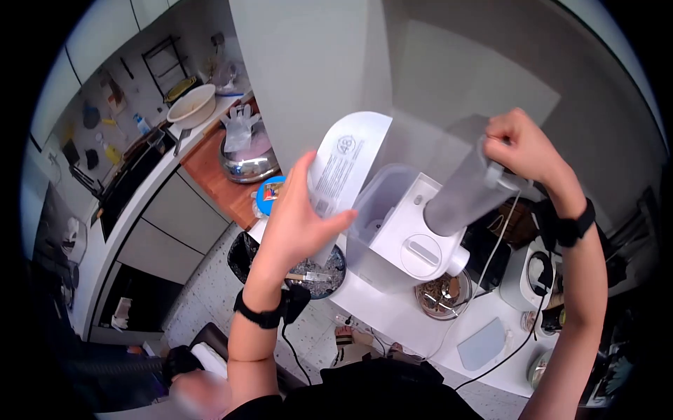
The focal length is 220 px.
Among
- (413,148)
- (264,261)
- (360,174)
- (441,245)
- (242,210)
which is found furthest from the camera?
(242,210)

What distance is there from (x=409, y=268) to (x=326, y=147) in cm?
25.6

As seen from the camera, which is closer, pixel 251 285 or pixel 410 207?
pixel 251 285

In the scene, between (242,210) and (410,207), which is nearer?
(410,207)

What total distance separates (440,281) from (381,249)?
0.390 metres

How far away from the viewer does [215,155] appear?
0.893m

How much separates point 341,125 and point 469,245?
67.7 cm

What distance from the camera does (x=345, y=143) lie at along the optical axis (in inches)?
10.59

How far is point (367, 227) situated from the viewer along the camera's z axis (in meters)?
0.622

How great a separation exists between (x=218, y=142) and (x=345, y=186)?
1.019m

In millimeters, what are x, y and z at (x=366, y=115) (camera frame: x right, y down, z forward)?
(23, -122, 260)

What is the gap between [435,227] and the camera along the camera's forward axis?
1.364ft

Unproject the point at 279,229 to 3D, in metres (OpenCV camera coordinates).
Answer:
(-0.077, 0.021, 0.231)

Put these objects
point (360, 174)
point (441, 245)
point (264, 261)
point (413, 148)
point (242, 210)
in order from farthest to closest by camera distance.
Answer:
point (242, 210) > point (413, 148) > point (441, 245) > point (360, 174) > point (264, 261)

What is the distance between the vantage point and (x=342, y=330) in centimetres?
131.7

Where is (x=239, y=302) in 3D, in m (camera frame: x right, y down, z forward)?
(-0.145, 0.123, 0.240)

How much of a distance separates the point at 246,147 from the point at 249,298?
26.62 inches

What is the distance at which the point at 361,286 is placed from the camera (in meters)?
0.650

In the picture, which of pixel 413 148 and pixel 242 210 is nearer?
pixel 413 148

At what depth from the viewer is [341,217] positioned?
0.243m

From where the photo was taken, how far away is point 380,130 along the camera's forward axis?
256mm

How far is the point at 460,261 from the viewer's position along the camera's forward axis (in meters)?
0.393

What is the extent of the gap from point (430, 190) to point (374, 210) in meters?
0.190
